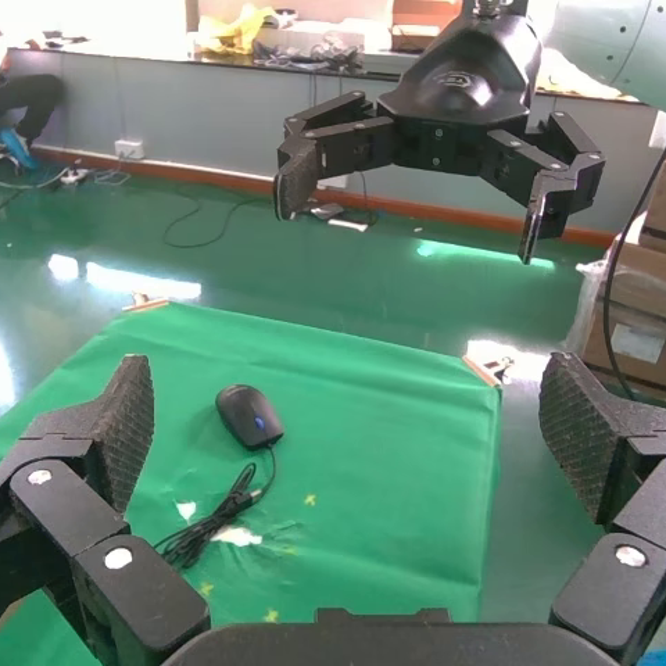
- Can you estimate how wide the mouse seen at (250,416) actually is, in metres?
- 0.059 metres
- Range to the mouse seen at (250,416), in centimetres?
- 72.1 centimetres
